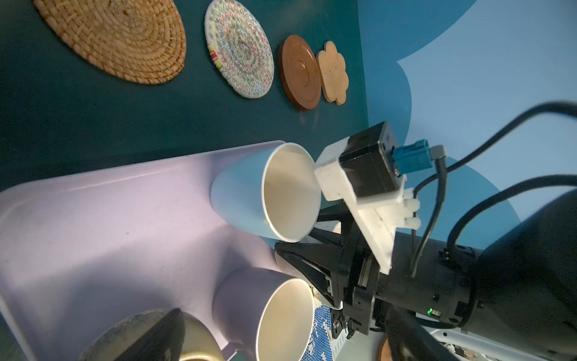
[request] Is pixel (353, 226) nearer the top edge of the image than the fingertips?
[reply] yes
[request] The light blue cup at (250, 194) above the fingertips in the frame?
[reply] yes
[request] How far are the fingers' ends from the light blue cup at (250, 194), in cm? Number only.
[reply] 10
